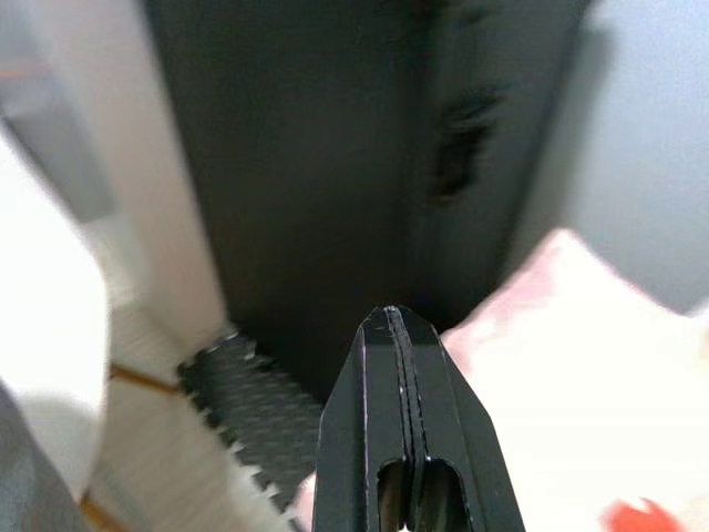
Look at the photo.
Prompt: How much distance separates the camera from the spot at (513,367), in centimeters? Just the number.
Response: 40.1

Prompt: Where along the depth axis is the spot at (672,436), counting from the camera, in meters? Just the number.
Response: 0.346

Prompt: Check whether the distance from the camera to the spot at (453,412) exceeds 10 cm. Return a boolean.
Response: False

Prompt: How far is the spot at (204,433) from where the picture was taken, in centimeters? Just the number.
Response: 93.8

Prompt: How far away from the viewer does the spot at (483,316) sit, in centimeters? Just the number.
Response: 44.5

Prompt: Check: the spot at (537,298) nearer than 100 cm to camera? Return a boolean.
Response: True

